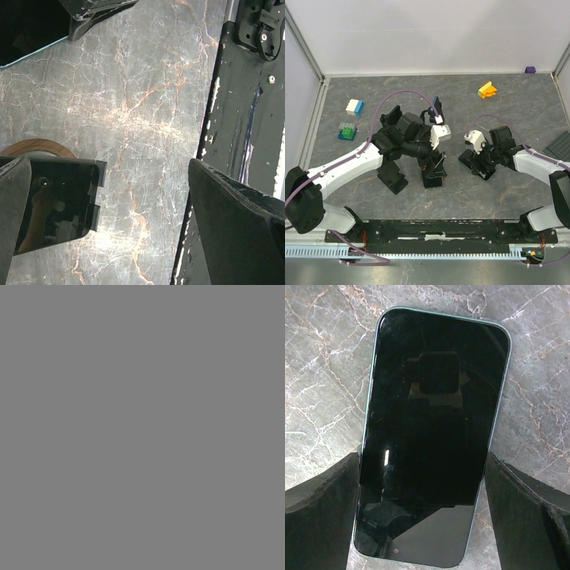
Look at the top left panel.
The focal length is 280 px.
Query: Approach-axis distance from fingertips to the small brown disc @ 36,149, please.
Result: 77 mm
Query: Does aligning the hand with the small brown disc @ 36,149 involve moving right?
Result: Nope
